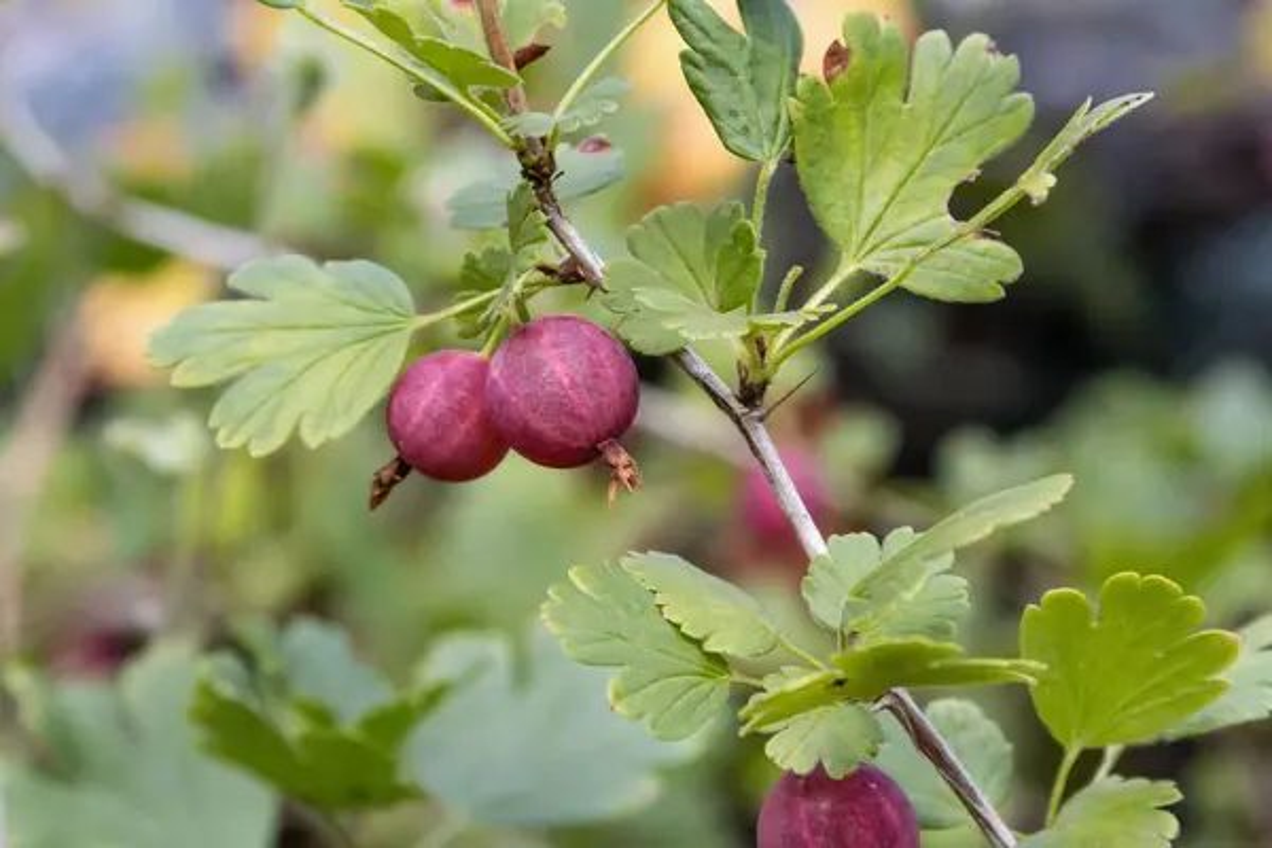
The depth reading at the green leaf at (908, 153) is two hundred twenty millimetres.
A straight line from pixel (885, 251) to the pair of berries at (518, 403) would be forty millimetres long.
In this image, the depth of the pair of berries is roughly two hundred eleven millimetres.
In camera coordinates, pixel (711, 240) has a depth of two hundred twelve millimetres.
